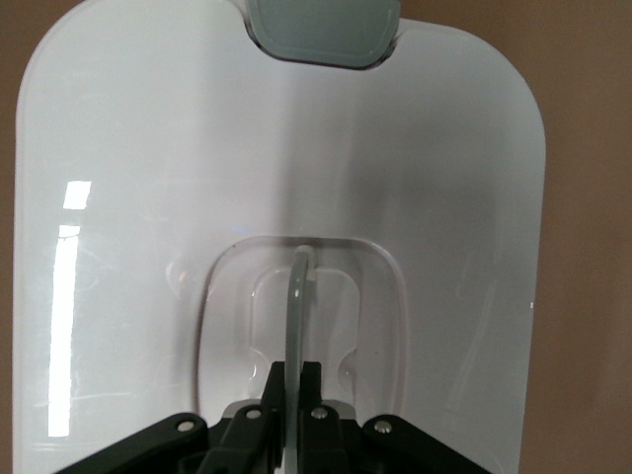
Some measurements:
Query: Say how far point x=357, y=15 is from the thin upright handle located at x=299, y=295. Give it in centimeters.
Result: approximately 15.6 cm
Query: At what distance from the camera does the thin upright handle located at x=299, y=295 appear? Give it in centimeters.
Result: approximately 16.7 cm
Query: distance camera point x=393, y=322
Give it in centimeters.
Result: approximately 23.4 cm
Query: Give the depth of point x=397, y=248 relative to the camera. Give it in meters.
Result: approximately 0.229 m
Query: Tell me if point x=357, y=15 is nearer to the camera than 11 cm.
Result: nope
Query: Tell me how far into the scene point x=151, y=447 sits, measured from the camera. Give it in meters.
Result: approximately 0.100 m
